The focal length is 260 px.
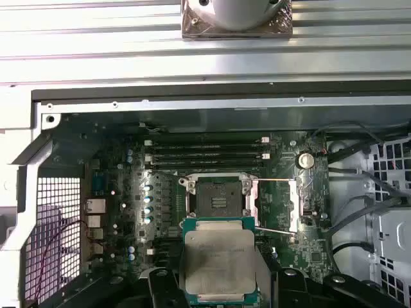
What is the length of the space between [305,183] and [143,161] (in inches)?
8.40

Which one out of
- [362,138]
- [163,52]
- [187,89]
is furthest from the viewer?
[163,52]

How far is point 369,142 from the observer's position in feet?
1.089

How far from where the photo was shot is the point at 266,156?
0.315 meters

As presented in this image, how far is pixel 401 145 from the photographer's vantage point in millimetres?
284

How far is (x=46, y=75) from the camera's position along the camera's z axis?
0.366m

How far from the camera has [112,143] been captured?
1.111ft

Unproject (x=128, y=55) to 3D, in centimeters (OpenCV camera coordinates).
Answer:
(-11.1, -14.9, 37.2)

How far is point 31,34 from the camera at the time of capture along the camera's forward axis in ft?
1.220

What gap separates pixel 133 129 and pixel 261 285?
0.239m

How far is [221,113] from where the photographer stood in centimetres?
24.7

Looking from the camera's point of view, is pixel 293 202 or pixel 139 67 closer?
pixel 293 202

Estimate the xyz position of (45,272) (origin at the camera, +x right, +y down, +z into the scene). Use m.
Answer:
(-0.145, 0.106, 0.231)

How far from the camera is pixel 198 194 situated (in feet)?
1.075

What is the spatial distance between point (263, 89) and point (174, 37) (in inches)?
9.52

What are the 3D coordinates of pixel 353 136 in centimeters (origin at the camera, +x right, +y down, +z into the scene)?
(20.4, -2.8, 34.4)

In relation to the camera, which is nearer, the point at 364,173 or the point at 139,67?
the point at 364,173

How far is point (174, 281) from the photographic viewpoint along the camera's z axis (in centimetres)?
9.9

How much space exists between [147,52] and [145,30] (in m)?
0.034

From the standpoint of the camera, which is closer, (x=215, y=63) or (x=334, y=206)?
(x=334, y=206)

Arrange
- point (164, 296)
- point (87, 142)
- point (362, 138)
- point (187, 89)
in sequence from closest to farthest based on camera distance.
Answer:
1. point (164, 296)
2. point (187, 89)
3. point (87, 142)
4. point (362, 138)

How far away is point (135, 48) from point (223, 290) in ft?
1.130

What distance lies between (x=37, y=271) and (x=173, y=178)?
170 millimetres
